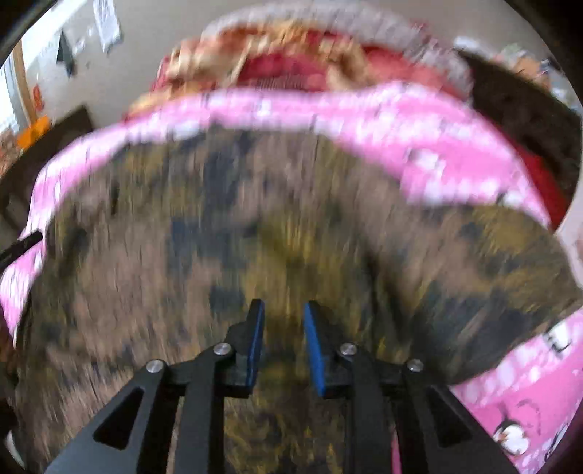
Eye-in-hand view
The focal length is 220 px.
For this image, determine the depth of the spot at pixel (216, 276). In inches, please. No need to be exact. Answer in a sentence.

The z-distance from the camera to the spot at pixel (216, 276) is 6 inches.

depth of the spot at pixel (388, 77)
In inches, please. No need to be exact. Answer in a sentence.

From the viewpoint of this photo, the spot at pixel (388, 77) is 19 inches away.

What's the z-distance of the spot at pixel (185, 330) from the camera, in inches? No need to be exact. Answer in a sentence.

The spot at pixel (185, 330) appears at a camera distance of 5 inches.

Say how far the spot at pixel (309, 62) is from the spot at pixel (388, 77). In inches, please. No need to be exact. Answer in a sentence.

The spot at pixel (309, 62) and the spot at pixel (388, 77) sit about 10 inches from each other.

how far is the spot at pixel (185, 330) from the spot at pixel (171, 399) in real life
In inches, please. No need to be exact. Answer in a sentence.

A string stretched from the spot at pixel (171, 399) to the spot at pixel (185, 330) would measure 3 inches.

Which of the two, the spot at pixel (179, 105) or the spot at pixel (309, 62), is further from the camera? Answer in a sentence.

Of the spot at pixel (179, 105) and the spot at pixel (309, 62), the more distant from the viewpoint is the spot at pixel (309, 62).

farther from camera: the spot at pixel (171, 399) than the spot at pixel (202, 159)?

No.

